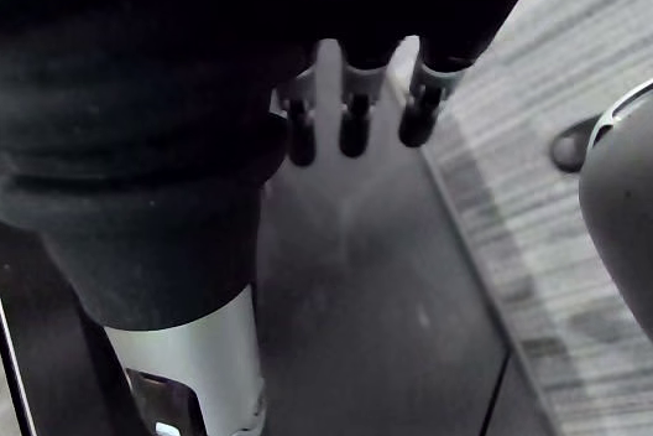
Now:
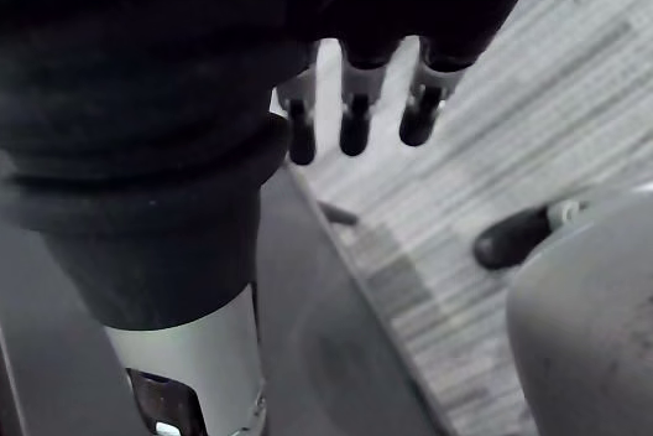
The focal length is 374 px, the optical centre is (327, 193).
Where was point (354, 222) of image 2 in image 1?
hidden
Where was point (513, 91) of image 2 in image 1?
out of view
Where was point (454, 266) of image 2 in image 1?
[523, 166]
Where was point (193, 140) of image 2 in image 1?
on the gripper
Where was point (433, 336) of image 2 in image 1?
[487, 234]
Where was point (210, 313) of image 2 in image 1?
on the gripper
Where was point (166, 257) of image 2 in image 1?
on the gripper
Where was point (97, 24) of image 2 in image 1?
on the gripper
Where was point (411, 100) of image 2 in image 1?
on the gripper
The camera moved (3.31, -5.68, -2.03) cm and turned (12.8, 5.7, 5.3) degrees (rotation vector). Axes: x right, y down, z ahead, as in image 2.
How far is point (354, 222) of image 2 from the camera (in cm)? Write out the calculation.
In image 1: hidden, so can't triangulate
Depth ≈ 70.9 cm
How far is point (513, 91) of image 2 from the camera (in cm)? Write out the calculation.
In image 1: out of view, so can't triangulate
Depth ≈ 59.3 cm
